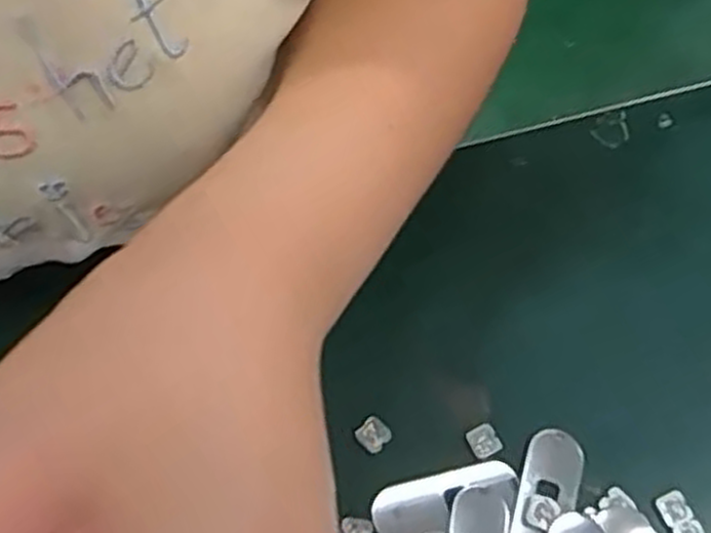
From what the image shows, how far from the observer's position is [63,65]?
0.642ft

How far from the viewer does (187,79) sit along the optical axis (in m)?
0.22

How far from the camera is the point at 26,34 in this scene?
0.621 feet

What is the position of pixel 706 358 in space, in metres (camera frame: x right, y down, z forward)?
(0.130, 0.033, 0.301)

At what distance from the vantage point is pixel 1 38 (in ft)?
0.62

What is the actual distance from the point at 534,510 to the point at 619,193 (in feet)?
0.44

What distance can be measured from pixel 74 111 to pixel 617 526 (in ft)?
0.69

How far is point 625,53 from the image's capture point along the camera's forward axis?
1.50 m

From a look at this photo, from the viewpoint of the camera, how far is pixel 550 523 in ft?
0.89

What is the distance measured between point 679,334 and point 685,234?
0.04m

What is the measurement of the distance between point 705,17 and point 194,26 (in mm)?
1398

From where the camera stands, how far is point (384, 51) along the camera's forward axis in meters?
0.24

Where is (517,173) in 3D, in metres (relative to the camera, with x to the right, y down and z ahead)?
(0.068, -0.039, 0.334)

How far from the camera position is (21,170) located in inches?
8.55

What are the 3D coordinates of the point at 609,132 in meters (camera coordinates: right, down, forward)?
(0.109, -0.058, 0.340)

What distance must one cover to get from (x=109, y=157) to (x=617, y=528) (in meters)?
0.20

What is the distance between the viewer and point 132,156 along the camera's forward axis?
0.731 ft
